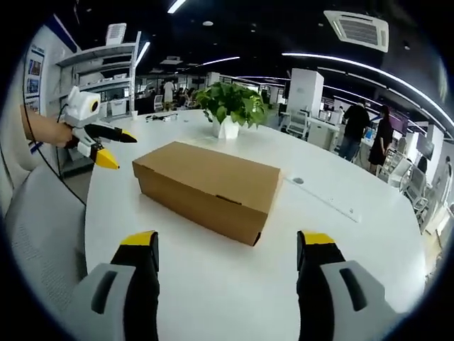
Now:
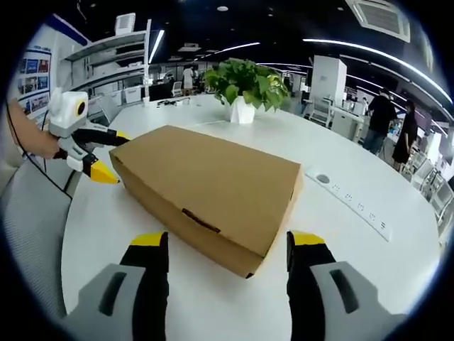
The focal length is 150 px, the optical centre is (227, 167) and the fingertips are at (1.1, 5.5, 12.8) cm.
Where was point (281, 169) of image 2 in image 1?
[265, 172]
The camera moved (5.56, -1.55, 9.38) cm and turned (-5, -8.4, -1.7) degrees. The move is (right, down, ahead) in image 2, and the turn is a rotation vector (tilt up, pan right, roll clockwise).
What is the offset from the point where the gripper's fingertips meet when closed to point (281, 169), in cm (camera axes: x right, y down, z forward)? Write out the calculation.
In image 1: (265, 172)
Lens distortion: small
Corrected for the turn = (265, 172) rotated by (5, 8.4, 1.7) degrees = (290, 160)
Parallax in x = 290 - 281 = 9 px, too small to triangulate
Estimated depth ~ 18.5 cm
Right of the camera ~ 7.1 cm
Down from the camera ~ 0.2 cm
Offset = (right, down, depth) - fingertips = (7.1, 0.2, 18.5) - (1.1, 5.5, 12.8) = (6.0, -5.3, 5.7) cm
If I closed now, would that point be between the fingertips? no
